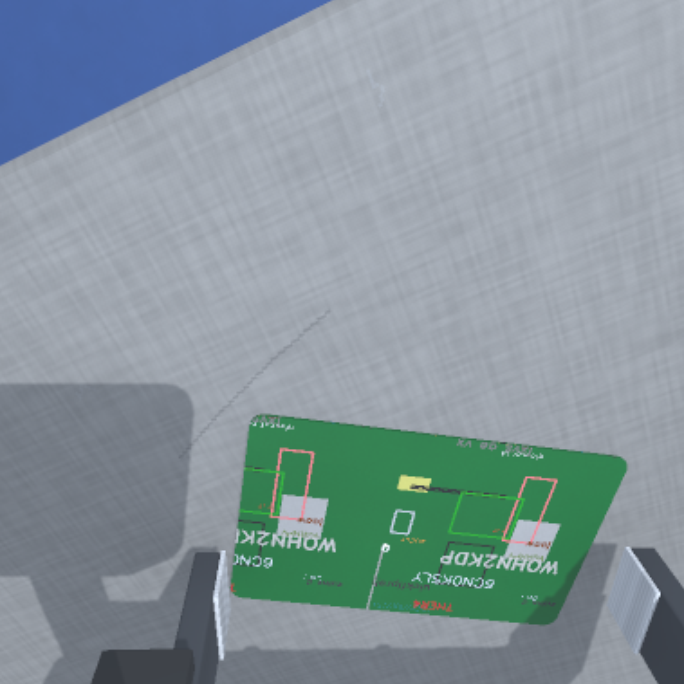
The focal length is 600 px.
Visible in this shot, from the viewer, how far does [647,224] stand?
0.116m

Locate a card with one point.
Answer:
(415, 520)

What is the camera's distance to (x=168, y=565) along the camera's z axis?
5.63 inches

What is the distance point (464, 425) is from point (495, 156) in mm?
55

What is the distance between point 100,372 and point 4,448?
30mm

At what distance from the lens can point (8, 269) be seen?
0.367 feet

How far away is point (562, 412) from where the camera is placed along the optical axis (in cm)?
13.2

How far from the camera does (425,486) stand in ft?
0.448

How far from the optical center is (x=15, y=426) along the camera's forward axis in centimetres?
12.5

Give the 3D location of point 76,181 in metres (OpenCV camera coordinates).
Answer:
(-0.047, -0.028, 0.107)

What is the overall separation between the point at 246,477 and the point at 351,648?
0.063 metres

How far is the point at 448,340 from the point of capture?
123 millimetres

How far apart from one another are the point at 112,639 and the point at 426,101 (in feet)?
0.486

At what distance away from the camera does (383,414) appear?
0.424 feet

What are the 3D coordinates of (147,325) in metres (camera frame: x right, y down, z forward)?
(-0.039, -0.003, 0.118)
